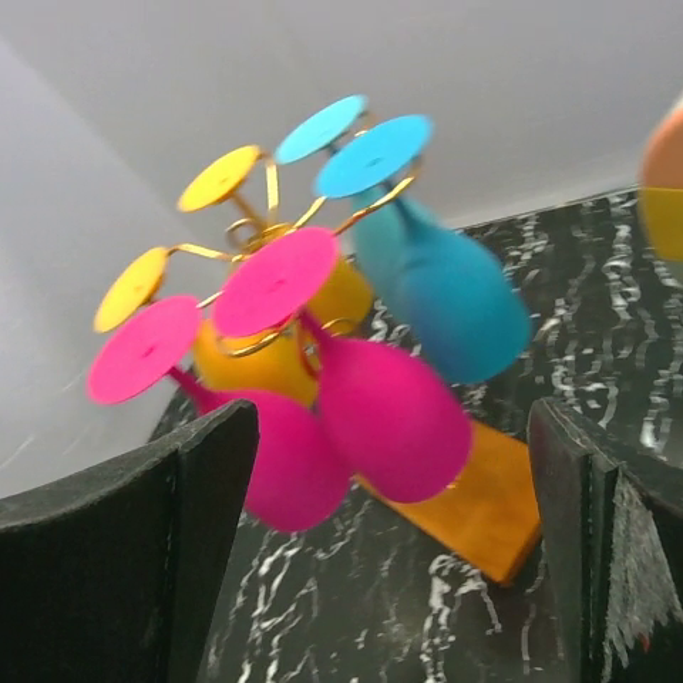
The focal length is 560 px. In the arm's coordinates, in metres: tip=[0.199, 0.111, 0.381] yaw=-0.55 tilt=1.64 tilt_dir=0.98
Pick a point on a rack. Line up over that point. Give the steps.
Rack: at (500, 498)
Going straight down, the gripper lands: below the image
Error right in the image ≈ -0.086 m
Error up in the image ≈ 0.162 m
Image right, in the arm's axes = (cos(yaw), sin(yaw)) = (cos(-0.55), sin(-0.55)) = (0.853, -0.523)
Image up, in the arm's axes = (-sin(yaw), cos(yaw)) = (0.523, 0.853)
Move = error right · image right + error up · image up = -0.086 · (0.853, -0.523) + 0.162 · (0.523, 0.853) = (0.011, 0.183) m
New position = tip + move = (0.199, 0.111) + (0.011, 0.183) = (0.210, 0.294) m
Distance to move = √(0.011² + 0.183²) = 0.183 m
Lined up to begin with (within 0.02 m)? 0.183 ≥ 0.02, so no
